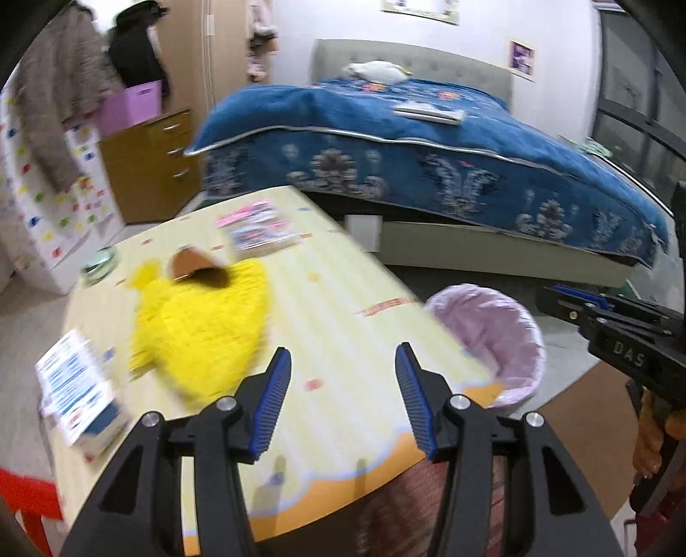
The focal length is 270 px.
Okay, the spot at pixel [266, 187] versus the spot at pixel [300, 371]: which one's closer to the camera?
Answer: The spot at pixel [300, 371].
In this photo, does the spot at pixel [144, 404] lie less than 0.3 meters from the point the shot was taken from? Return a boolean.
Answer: True
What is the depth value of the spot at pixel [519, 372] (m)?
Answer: Approx. 0.436 meters.
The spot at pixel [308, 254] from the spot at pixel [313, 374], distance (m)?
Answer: Approx. 0.163 meters.
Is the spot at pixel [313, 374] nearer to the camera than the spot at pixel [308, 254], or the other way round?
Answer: The spot at pixel [313, 374].
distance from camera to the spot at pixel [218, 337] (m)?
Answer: Approx. 0.195 meters.
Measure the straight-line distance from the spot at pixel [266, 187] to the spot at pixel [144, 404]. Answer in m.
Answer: Approx. 0.547 meters.
